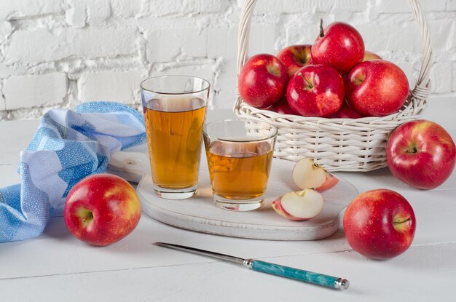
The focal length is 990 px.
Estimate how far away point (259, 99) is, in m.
1.183
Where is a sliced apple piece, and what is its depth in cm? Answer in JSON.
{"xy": [299, 204], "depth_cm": 100.9}
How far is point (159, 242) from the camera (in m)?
0.996
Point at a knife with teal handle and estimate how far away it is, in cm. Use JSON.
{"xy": [269, 267], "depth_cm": 93.3}
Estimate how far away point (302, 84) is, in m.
1.153
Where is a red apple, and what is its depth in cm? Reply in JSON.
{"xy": [101, 209], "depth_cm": 97.9}
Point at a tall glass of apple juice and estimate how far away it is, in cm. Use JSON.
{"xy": [175, 131], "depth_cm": 104.8}
